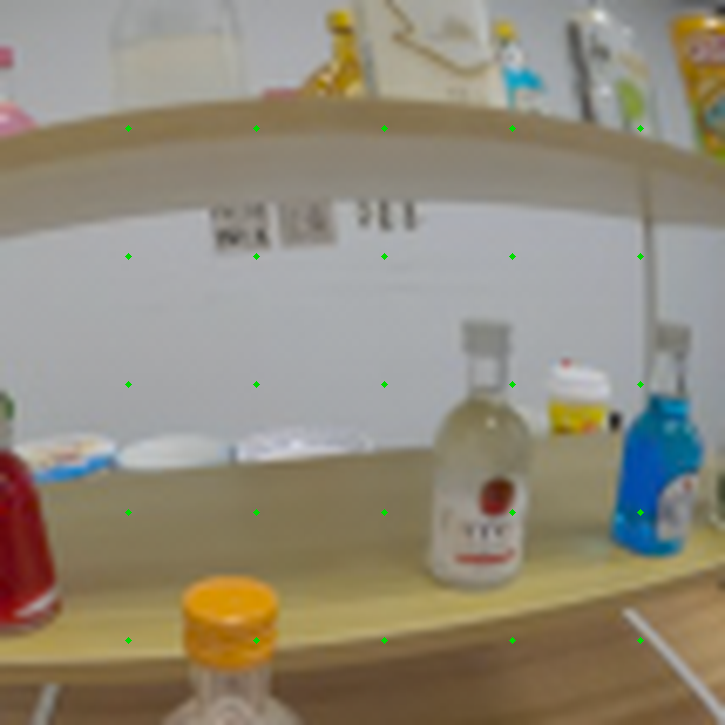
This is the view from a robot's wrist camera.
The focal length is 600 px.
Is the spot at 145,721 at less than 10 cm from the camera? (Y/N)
N
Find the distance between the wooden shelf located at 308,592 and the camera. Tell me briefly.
Estimated at 21.4 cm.
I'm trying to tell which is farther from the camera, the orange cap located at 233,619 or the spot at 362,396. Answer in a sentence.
The spot at 362,396 is the farther one.
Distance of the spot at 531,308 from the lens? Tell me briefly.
Roughly 223.2 cm from the viewpoint.
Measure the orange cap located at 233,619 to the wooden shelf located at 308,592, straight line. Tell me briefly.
Roughly 13.9 cm in a straight line.
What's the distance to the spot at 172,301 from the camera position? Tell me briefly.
Maybe 191.4 cm.
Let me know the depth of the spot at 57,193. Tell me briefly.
Maybe 19.3 cm.
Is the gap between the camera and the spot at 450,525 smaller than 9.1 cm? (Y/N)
N
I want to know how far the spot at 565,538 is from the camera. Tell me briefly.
25.7 cm, roughly.
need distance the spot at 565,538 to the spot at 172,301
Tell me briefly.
Approximately 183.1 cm.
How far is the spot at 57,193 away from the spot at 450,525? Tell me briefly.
Close to 19.0 cm.
